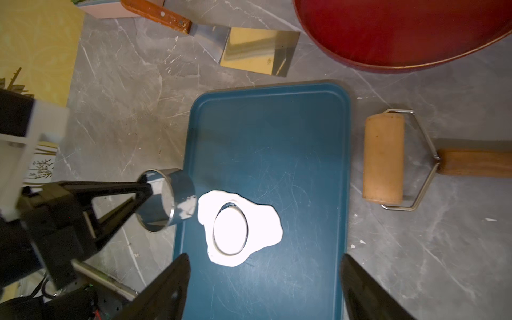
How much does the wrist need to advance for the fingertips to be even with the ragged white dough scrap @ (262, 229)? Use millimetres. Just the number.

135

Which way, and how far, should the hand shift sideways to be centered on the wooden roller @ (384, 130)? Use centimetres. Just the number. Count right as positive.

13.6

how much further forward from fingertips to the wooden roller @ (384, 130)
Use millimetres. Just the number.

133

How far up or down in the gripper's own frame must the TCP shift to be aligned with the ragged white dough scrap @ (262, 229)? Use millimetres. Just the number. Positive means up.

-117

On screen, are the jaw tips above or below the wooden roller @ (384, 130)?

below

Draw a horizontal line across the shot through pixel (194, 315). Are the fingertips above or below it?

above

